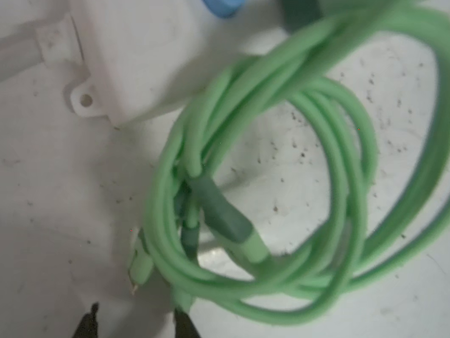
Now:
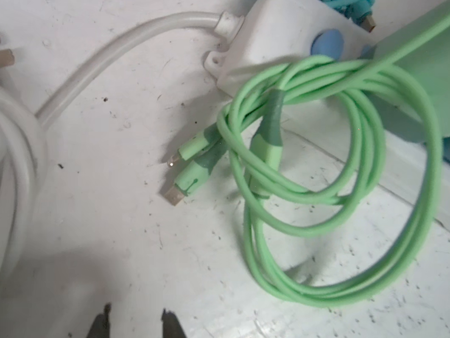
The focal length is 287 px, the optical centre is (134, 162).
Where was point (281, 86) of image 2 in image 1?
moved
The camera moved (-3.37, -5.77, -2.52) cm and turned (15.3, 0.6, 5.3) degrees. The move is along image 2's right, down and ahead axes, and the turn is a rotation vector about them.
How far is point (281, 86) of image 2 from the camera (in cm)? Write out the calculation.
Match in image 1: it moved, so can't triangulate
Estimated depth ≈ 11.4 cm
